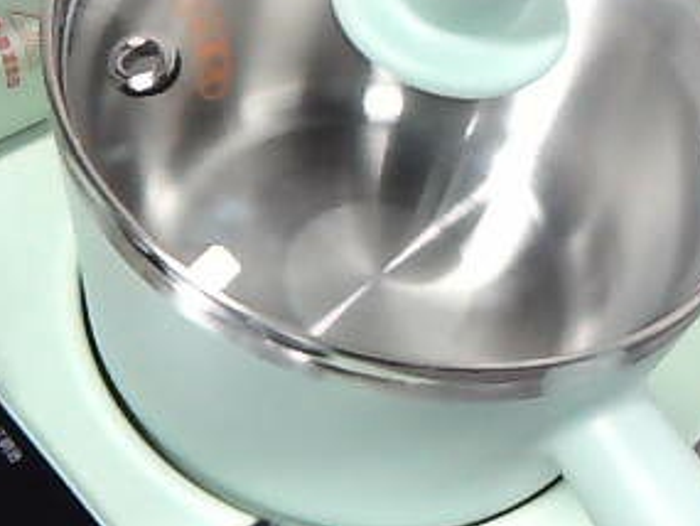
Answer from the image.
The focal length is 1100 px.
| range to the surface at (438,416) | 21 cm |
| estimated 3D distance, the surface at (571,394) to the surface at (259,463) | 7 cm |
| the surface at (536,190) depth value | 25 cm |
